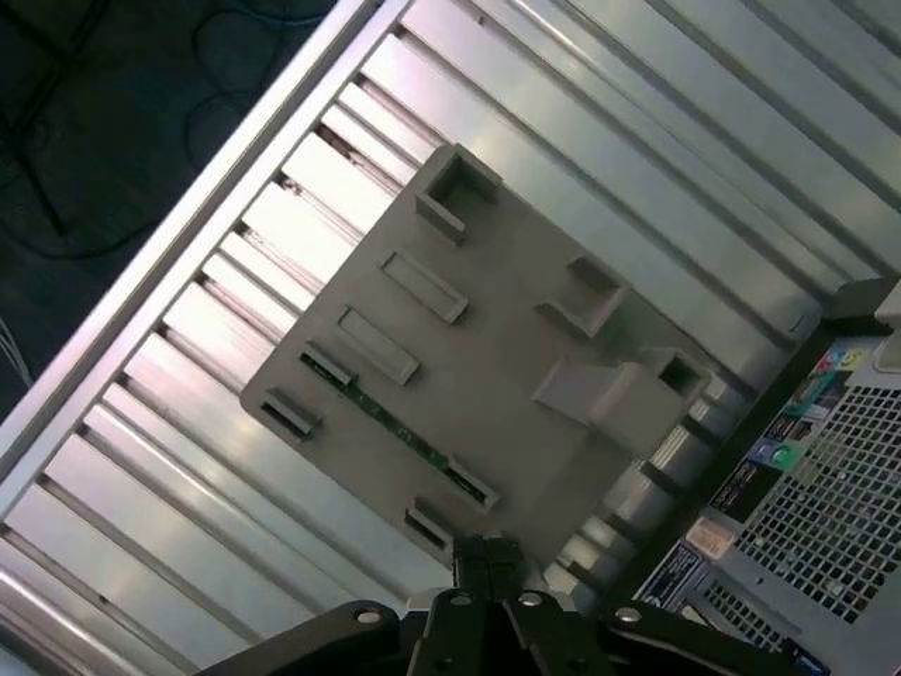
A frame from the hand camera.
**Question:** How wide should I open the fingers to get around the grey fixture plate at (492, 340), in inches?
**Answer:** 8.5 in

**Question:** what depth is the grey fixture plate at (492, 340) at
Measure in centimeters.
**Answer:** 34.3 cm

